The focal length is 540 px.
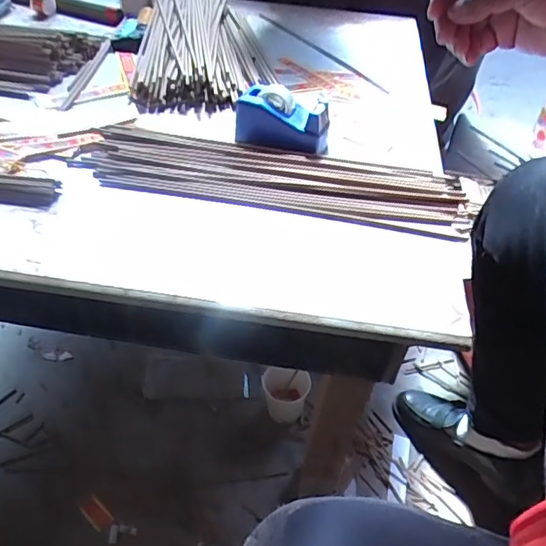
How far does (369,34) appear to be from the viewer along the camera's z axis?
39.47 inches

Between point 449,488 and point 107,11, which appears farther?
point 107,11

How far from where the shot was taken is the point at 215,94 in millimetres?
659

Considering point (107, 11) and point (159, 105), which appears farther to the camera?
point (107, 11)

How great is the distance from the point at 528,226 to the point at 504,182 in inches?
3.06

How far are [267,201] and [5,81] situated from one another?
1.374ft

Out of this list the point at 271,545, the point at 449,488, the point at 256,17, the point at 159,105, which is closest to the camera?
the point at 271,545

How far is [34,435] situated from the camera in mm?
804

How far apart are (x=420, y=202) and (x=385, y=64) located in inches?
25.43

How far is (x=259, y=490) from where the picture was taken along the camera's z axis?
2.507ft

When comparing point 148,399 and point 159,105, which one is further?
point 148,399

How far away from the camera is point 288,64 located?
30.91 inches

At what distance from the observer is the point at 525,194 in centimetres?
57.1

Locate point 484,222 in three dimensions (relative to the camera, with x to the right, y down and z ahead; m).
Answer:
(0.239, -0.057, 0.609)

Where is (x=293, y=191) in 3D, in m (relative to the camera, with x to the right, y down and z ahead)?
(0.020, -0.081, 0.532)

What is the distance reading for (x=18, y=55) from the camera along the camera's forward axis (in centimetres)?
70.7

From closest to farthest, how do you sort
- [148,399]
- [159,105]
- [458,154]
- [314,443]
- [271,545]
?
[271,545], [314,443], [159,105], [148,399], [458,154]

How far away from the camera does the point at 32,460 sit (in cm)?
77.3

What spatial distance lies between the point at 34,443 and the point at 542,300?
70.9 cm

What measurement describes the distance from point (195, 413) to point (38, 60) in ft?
1.811

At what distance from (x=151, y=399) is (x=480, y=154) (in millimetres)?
917

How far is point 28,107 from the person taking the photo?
26.01 inches

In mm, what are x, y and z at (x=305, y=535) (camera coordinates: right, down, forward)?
(18, 148, 303)
